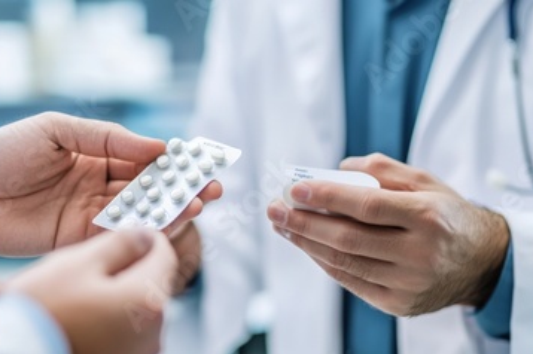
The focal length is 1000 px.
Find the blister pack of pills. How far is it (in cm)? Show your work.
Location: (168, 185)
Endpoints: (104, 228), (230, 146)
Size in pixels = √((230 - 104)² + (228 - 146)²) = 150 px
True size ≈ 8.9 cm
Distance from the camera = focal length · true size / size in pixels = 1000 · 8.9 / 150 = 59.3 cm
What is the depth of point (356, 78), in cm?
77.5
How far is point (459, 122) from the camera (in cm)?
72.1
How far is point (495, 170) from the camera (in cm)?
71.2
